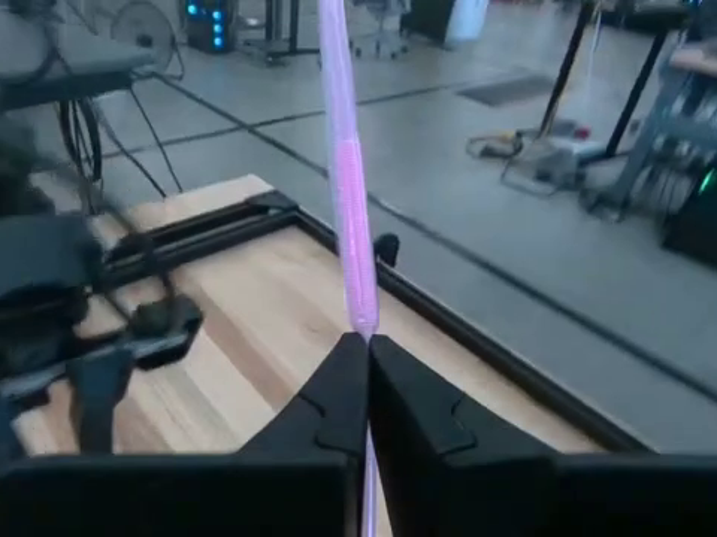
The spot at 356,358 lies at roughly 9 cm from the camera.
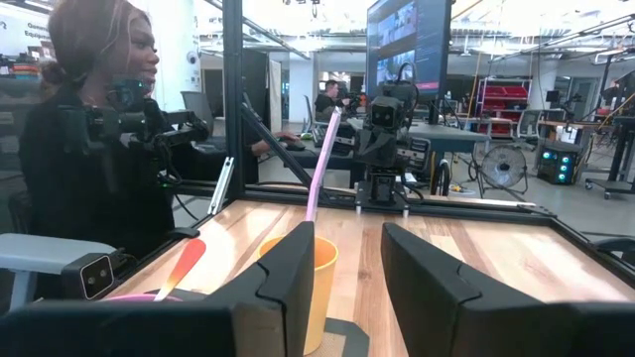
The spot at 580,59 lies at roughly 451 cm from the camera.
